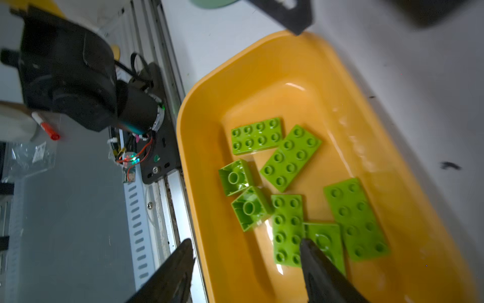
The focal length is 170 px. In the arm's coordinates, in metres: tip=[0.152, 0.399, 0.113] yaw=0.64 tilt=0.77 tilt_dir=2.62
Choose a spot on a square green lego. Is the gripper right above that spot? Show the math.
Square green lego: at (324, 241)
Going straight down, the gripper lands at: (273, 223)
Error right in the image ≈ 0.047 m
Error up in the image ≈ -0.012 m
Image right, in the arm's axes = (cos(yaw), sin(yaw)) = (cos(0.64), sin(0.64)) = (0.802, 0.597)
Image up, in the arm's axes = (-sin(yaw), cos(yaw)) = (-0.597, 0.802)
Move = error right · image right + error up · image up = 0.047 · (0.802, 0.597) + (-0.012) · (-0.597, 0.802) = (0.045, 0.018) m
Goal = tip + move = (0.152, 0.399) + (0.045, 0.018) = (0.197, 0.417) m
Distance to move = √(0.045² + 0.018²) = 0.048 m
Lined up (within 0.02 m)? 0.048 ≥ 0.02, so no
